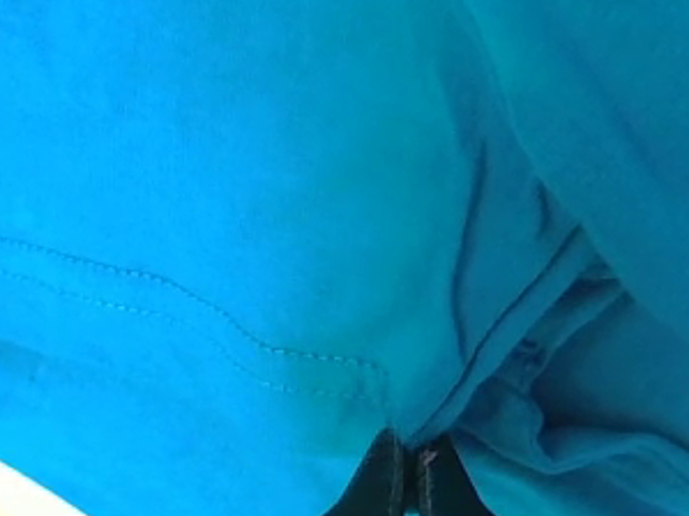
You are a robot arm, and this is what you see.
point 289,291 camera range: 15.0 cm
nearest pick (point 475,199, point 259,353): Point 475,199
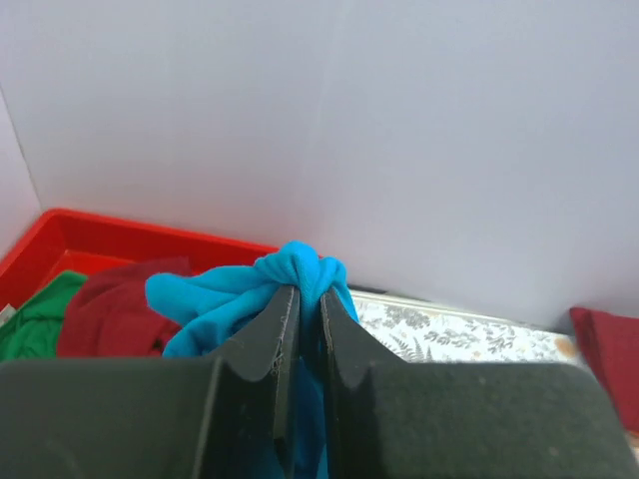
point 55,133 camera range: 50.3 cm
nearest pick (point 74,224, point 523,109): Point 523,109
